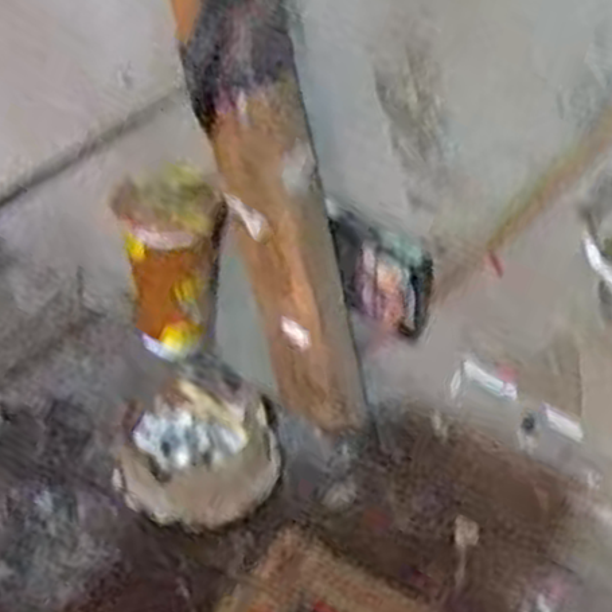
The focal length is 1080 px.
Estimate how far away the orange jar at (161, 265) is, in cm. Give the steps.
Edges: (161, 170), (198, 353)
Real span ≈ 12.2 cm
Span in pixels = √((198 − 161)² + (353 − 170)²) = 187 px
Distance = focal length × real span / span in pixels = 1080 × 12.2 / 187 = 70.5 cm
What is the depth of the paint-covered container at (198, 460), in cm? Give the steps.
Edges: (115, 456), (282, 457)
Real span ≈ 9.9 cm
Span in pixels = √((282 − 115)² + (457 − 456)²) = 167 px
Distance = focal length × real span / span in pixels = 1080 × 9.9 / 167 = 64.0 cm
